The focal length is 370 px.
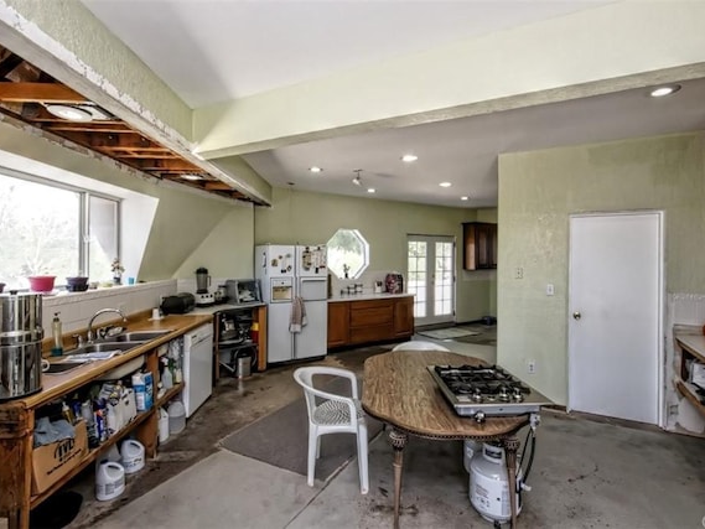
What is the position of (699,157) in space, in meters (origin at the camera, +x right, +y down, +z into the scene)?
(2.85, -0.87, 2.92)

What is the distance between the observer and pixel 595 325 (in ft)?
10.8

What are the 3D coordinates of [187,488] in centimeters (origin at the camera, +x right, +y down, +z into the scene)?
(-103, 141, 237)

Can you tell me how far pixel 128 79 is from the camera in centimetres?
182

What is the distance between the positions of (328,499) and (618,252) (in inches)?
121

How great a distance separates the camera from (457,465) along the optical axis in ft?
8.44

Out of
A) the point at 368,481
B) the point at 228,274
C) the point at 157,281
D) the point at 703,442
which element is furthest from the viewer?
the point at 228,274

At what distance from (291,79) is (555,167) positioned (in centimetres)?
259

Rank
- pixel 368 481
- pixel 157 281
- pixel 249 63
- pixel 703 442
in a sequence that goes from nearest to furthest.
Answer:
pixel 249 63 < pixel 368 481 < pixel 703 442 < pixel 157 281

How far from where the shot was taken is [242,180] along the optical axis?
384 cm

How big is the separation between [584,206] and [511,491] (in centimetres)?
261

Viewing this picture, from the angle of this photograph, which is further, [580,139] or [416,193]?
[416,193]

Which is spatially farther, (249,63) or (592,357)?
(592,357)

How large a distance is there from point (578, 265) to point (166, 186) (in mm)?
4060

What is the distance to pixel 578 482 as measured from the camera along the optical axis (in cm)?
234

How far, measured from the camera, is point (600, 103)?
2.38 m

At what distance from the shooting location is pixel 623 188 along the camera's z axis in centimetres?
317

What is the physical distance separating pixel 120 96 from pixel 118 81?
0.06 meters

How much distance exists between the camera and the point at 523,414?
177cm

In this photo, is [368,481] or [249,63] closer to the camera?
[249,63]

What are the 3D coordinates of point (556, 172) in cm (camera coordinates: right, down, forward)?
(193, -86, 342)

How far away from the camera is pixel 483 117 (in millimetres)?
2660

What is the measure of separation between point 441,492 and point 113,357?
218 cm
